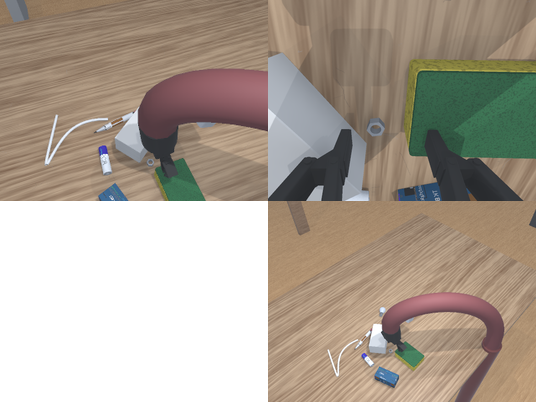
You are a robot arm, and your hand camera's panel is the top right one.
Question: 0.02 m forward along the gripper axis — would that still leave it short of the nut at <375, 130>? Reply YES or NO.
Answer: YES

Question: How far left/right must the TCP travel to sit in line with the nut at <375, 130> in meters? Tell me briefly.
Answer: 0.011 m to the left to line up with the nut at <375, 130>.

